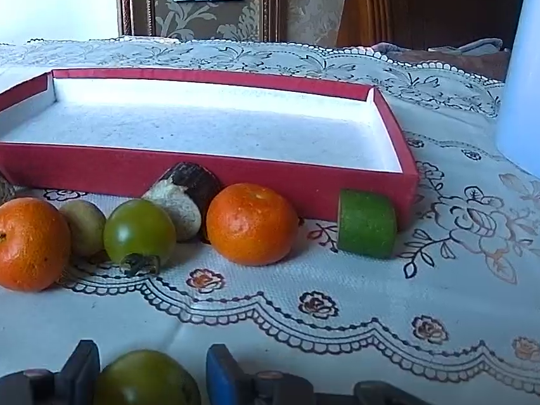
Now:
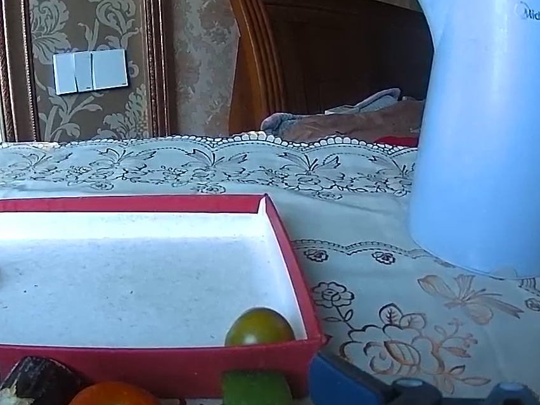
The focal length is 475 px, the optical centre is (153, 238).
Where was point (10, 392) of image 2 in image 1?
[167, 182]
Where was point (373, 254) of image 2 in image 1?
[463, 150]
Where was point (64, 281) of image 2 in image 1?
[197, 134]
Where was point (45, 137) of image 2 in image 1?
[160, 39]
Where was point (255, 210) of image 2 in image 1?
[364, 98]
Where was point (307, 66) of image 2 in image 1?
[415, 3]
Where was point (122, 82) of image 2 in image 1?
out of view
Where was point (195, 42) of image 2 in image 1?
out of view
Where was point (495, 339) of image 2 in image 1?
out of view
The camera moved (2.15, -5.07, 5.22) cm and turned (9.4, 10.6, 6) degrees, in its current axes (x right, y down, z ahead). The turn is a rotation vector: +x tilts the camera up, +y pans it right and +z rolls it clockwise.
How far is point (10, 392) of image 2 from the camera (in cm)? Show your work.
Same point in image 1: (167, 182)
Lens distortion: too large to triangulate
Depth: about 18.2 cm
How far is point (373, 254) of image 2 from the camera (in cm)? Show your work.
Same point in image 1: (463, 150)
Lens distortion: too large to triangulate
Depth: about 33.3 cm
